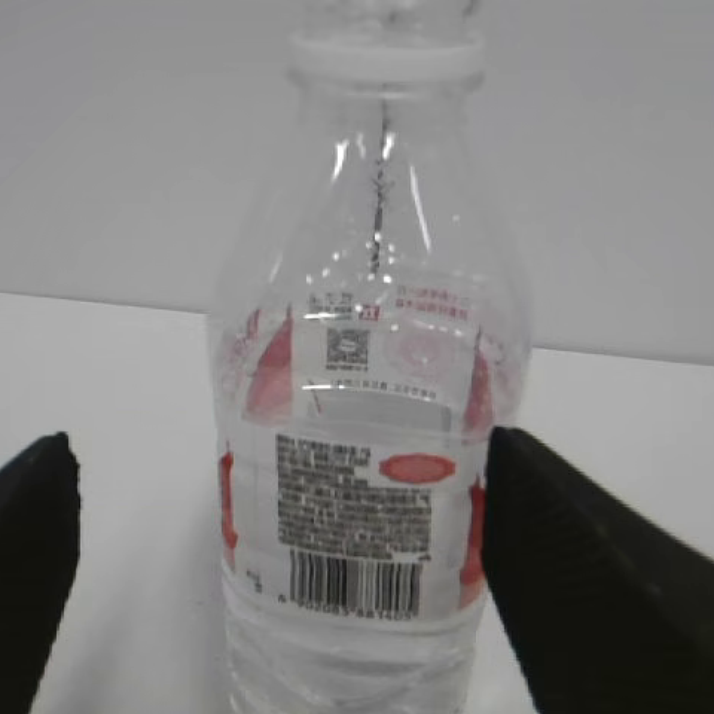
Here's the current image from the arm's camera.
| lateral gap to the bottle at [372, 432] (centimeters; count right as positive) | 2 |
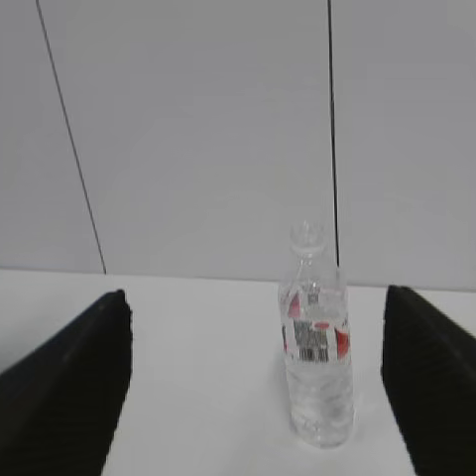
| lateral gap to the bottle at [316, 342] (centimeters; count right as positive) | 5 |
